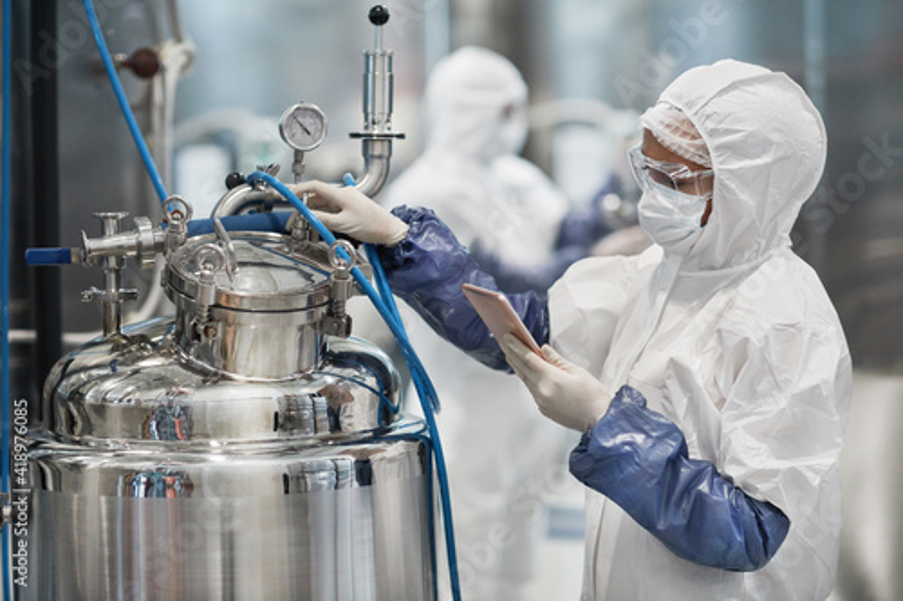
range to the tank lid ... 8.8 feet
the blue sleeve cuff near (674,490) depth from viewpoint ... 8.9 feet
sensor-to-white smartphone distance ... 9.3 feet
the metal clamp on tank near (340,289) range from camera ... 8.9 feet
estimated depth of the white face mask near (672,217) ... 9.6 feet
